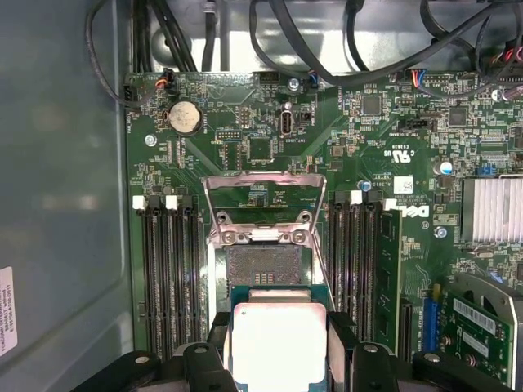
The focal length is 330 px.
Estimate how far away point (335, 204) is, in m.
0.214
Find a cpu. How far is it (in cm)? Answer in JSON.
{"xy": [278, 343], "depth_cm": 14.4}
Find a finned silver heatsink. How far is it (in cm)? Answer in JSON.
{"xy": [492, 209], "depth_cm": 21.2}
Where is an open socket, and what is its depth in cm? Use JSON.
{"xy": [262, 265], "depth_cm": 21.8}
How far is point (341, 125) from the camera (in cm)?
21.8
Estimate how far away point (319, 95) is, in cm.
21.7
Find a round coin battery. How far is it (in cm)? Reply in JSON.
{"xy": [182, 118], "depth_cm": 21.1}
